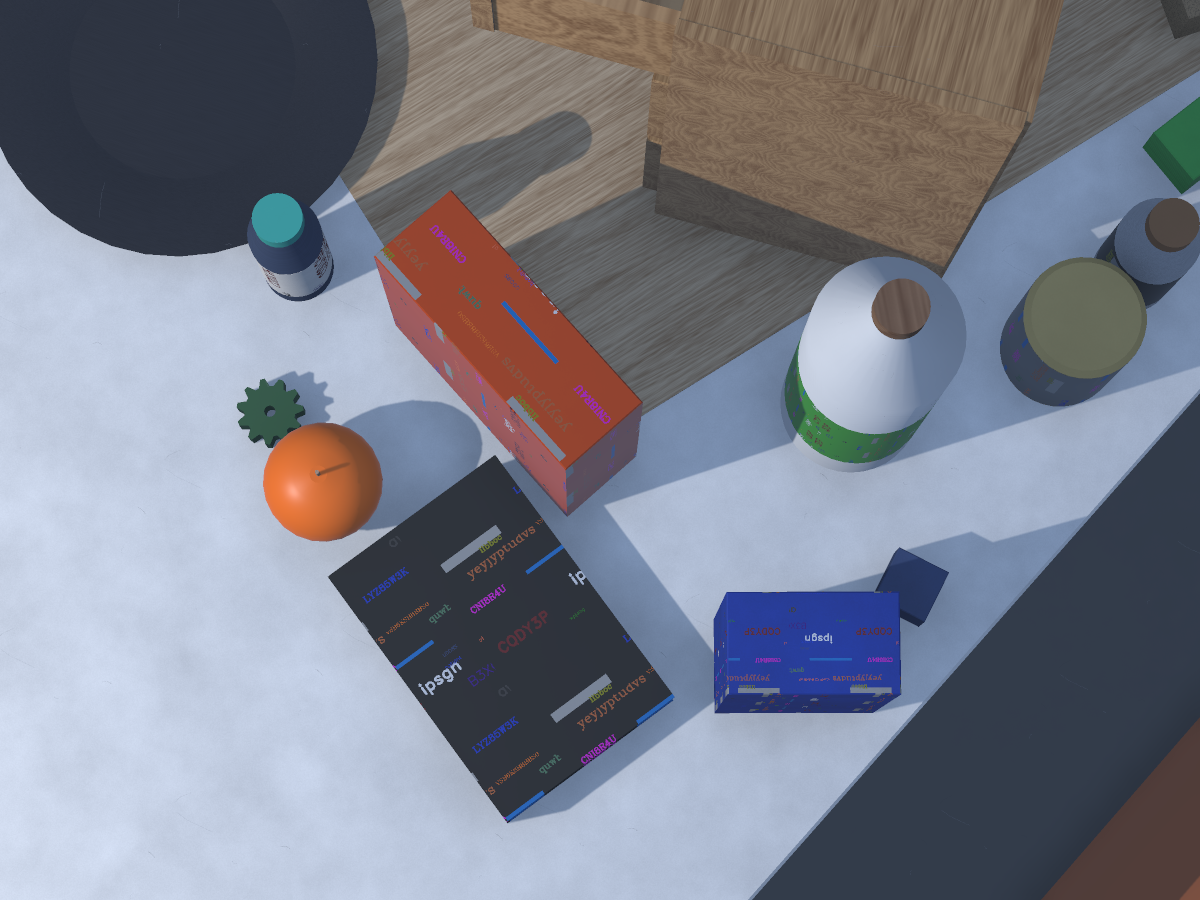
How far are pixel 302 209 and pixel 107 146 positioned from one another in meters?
0.184

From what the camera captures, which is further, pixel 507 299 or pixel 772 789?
pixel 772 789

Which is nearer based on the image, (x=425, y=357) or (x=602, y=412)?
(x=602, y=412)

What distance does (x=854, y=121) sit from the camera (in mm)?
1579

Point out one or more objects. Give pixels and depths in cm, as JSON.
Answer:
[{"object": "cube", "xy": [912, 584], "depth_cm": 183.9}, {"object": "box", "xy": [510, 353], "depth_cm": 168.3}]

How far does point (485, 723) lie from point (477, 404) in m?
0.195

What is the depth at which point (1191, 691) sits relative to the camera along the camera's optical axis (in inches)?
110.12

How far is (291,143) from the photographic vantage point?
6.242 ft

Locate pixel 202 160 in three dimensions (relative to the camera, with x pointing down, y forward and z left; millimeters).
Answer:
(-184, 1905, 253)

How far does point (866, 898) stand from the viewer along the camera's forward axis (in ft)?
9.076

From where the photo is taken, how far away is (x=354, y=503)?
182.0 cm

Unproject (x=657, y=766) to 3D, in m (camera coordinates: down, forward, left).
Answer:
(0.196, 1.855, -0.036)

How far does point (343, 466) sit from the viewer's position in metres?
1.816

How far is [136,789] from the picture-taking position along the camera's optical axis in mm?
1851

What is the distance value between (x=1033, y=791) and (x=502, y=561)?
107.5cm

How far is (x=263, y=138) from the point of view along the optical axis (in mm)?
1908

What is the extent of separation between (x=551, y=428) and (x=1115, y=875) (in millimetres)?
993

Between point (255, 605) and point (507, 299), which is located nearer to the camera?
point (507, 299)
